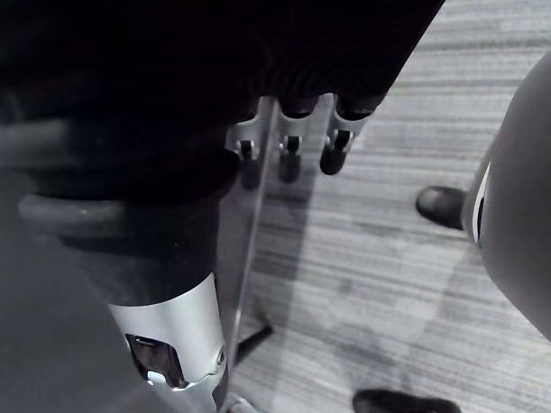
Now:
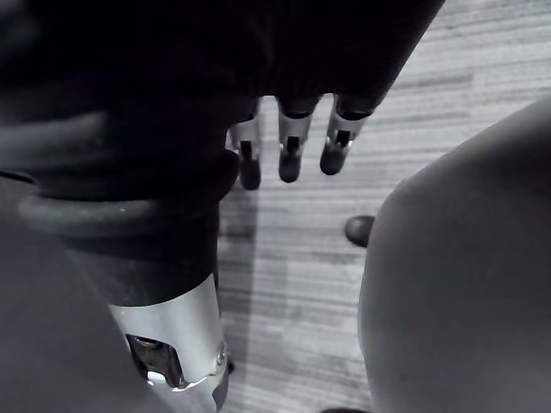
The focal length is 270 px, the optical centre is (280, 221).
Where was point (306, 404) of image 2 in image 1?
[344, 377]
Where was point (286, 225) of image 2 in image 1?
[345, 193]
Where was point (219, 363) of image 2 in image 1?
on the gripper
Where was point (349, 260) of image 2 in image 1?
[414, 236]
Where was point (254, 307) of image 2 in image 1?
[300, 275]
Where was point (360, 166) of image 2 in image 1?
[443, 133]
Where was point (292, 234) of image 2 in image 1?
[351, 203]
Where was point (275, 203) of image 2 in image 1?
hidden
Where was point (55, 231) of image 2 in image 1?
on the gripper
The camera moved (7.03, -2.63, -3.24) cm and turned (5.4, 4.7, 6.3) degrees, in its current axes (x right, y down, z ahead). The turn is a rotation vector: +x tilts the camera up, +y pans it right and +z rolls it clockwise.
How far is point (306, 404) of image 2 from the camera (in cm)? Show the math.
Match in image 1: (344, 377)
Lens distortion: small
With the camera's turn undone = (344, 377) rotated by (-5.4, -4.7, -6.3) degrees = (343, 402)
Disparity in x = 343 - 306 = 37 px
Pixels from centre = 343 - 280 = 63 px
Depth = (focal length × move right - pixels from centre × move ahead) / disparity = (270 × 7.03 - 63 × (-3.24)) / 37 = (1898.1 - (-204.12)) / 37 = 2102.22 / 37 = 56.8 cm
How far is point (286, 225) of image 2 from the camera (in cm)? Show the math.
Match in image 1: (345, 193)
Lens distortion: small
With the camera's turn undone = (345, 193) rotated by (-5.4, -4.7, -6.3) degrees = (320, 213)
Disparity in x = 320 - 286 = 34 px
Pixels from centre = 320 - 280 = 40 px
Depth = (focal length × move right - pixels from centre × move ahead) / disparity = (270 × 7.03 - 40 × (-3.24)) / 34 = (1898.1 - (-129.6)) / 34 = 2027.7 / 34 = 59.6 cm
